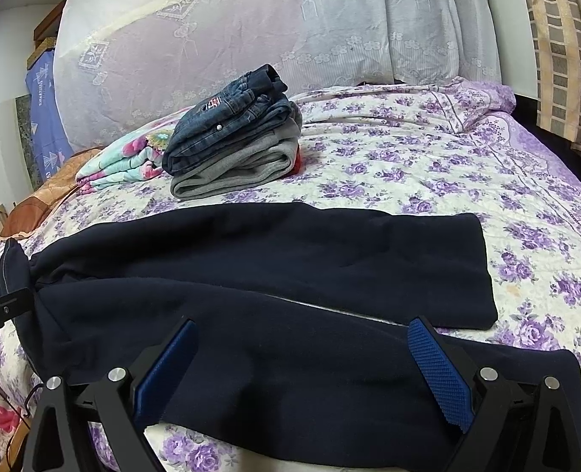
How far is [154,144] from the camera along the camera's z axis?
0.543 m

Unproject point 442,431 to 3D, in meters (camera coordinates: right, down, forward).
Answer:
(0.077, 0.100, 0.089)

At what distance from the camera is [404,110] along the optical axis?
63.2 cm

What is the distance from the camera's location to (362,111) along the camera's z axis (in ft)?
2.169

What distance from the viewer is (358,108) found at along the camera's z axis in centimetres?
66.9

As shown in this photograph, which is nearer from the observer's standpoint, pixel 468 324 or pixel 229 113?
pixel 468 324

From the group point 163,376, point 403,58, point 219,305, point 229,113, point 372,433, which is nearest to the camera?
point 163,376

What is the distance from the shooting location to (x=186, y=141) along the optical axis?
377mm

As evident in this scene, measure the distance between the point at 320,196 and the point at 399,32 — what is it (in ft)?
2.279

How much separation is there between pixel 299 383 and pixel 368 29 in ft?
2.945

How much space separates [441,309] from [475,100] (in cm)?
71.4

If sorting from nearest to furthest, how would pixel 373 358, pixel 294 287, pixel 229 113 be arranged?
1. pixel 373 358
2. pixel 294 287
3. pixel 229 113

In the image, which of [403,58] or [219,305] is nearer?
[219,305]

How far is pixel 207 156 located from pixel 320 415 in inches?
15.57

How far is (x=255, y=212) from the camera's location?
0.269m

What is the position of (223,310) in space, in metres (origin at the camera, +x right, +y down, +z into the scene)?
(-0.042, 0.046, 0.156)

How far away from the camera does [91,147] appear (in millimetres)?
924

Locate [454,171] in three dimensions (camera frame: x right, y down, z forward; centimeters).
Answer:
(28.4, -11.7, 38.4)

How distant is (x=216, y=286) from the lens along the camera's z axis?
16.9cm

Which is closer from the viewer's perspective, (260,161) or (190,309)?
(190,309)

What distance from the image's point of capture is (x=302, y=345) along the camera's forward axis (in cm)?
13.9

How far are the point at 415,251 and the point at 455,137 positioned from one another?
0.557 m

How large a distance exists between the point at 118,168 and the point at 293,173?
0.510 m
